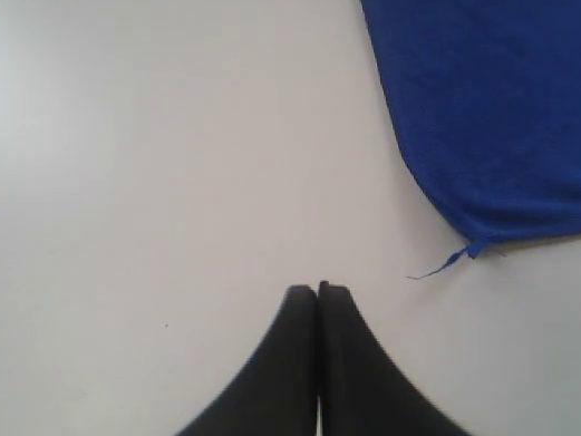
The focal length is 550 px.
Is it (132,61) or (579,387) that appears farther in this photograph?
(132,61)

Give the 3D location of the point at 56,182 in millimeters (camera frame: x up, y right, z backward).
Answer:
(23, -148, -354)

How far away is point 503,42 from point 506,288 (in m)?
0.175

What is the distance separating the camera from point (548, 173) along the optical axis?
348 millimetres

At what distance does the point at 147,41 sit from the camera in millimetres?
388

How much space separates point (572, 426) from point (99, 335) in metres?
0.268

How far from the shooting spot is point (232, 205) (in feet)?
1.146

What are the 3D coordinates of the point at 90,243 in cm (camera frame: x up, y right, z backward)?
(-1.5, -12.1, -34.1)

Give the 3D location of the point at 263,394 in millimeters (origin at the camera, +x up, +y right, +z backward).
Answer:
(-24, -4, -78)

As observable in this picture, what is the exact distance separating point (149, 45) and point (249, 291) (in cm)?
19.1

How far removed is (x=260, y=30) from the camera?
0.392 m

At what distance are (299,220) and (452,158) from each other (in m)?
0.108

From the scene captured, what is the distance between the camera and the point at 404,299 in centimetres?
33.2

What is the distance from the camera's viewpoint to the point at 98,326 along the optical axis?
327mm

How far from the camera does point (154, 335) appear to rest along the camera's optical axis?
325 mm

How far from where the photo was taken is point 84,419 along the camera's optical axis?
310mm

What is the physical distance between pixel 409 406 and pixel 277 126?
307 mm

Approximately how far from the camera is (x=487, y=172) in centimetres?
35.1
